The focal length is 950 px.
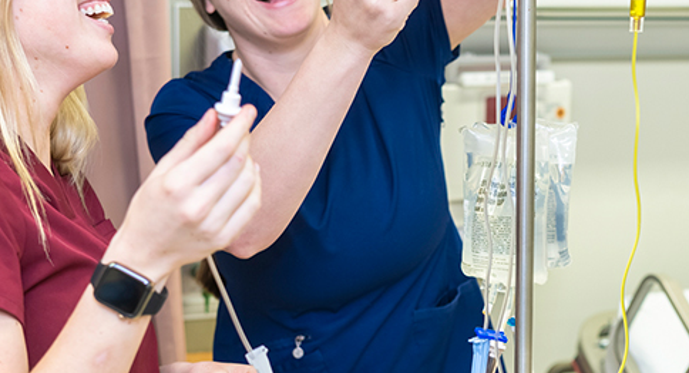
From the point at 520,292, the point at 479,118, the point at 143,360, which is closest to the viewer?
the point at 520,292

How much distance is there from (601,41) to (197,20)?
1126 mm

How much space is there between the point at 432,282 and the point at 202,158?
826 millimetres

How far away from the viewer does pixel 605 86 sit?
108 inches

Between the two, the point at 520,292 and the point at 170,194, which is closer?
the point at 170,194

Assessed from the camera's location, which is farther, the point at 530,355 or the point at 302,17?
the point at 302,17

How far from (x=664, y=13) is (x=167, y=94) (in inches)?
63.1

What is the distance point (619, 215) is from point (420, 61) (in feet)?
5.07

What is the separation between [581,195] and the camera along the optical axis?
9.17 ft

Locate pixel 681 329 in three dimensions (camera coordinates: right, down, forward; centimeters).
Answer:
(90, 38, 251)

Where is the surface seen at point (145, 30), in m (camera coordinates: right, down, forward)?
(-0.38, -0.30, 1.87)

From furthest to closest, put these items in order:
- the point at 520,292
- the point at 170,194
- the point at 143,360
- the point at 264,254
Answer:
the point at 264,254 > the point at 143,360 > the point at 520,292 > the point at 170,194

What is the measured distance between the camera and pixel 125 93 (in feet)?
6.29

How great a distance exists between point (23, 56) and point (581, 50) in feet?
6.22

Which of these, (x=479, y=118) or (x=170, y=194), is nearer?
(x=170, y=194)

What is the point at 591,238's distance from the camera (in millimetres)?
2828

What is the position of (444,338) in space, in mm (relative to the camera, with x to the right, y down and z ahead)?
(159, 240, 1497)

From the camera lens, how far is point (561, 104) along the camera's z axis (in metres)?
2.48

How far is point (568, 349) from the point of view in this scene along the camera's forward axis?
2.88 meters

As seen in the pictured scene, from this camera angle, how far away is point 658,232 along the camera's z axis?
2888 mm

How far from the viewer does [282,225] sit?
3.92ft

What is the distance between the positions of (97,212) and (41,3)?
30cm

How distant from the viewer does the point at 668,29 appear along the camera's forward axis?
2.64 meters
